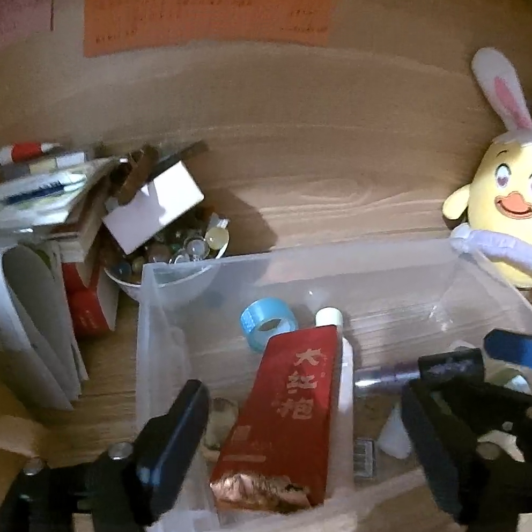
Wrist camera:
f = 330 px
i need the depth for the blue tape roll
Tell me briefly. Roughly 23 centimetres from the viewpoint.
Planning a pinch grasp on the blue tape roll: how wide is it? Tell me briefly. It's about 4 centimetres across.
hey which is further back, the yellow chick plush or the red packet seen at (274, 455)
Tell me briefly. The yellow chick plush is further.
Estimate the distance that separates the yellow chick plush seen at (527, 201) and the blue tape roll seen at (268, 317). Tell me briefly. approx 28 centimetres
